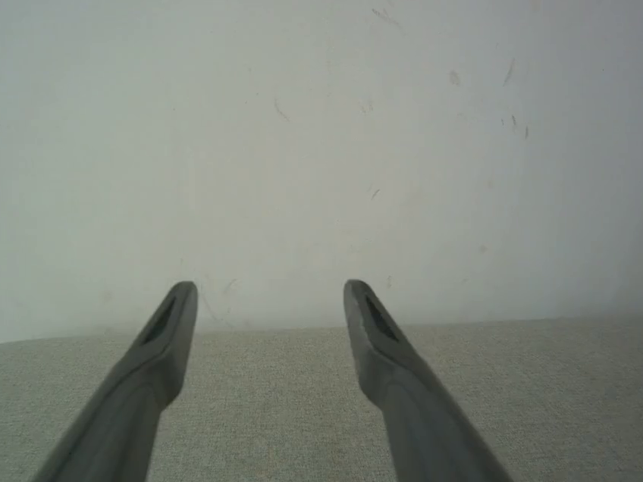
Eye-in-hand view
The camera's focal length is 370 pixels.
Q1. How far does the camera sit from the surface at (103, 26)? Measure in cm.
A1. 37.6 centimeters

Q2. Estimate the camera's range to the surface at (489, 217). Measure in cm.
A2. 52.2 centimeters

Q3. What's nearer the camera in this picture, the surface at (144, 85) or the surface at (394, 186)?
A3. The surface at (144, 85)

Q4. Can you tell me which is farther away, the surface at (51, 140) or the surface at (430, 301)?
A4. The surface at (430, 301)

